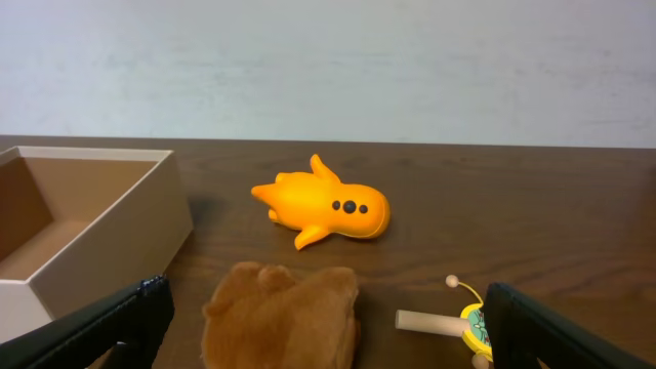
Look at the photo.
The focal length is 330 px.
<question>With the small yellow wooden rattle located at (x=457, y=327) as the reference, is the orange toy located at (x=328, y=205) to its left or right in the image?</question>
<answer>left</answer>
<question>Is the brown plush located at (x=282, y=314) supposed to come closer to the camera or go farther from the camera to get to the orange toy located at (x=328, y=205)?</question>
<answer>farther</answer>
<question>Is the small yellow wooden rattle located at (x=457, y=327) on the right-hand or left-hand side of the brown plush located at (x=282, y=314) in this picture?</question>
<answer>right</answer>
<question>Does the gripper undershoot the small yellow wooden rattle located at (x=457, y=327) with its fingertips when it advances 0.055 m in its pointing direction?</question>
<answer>yes</answer>
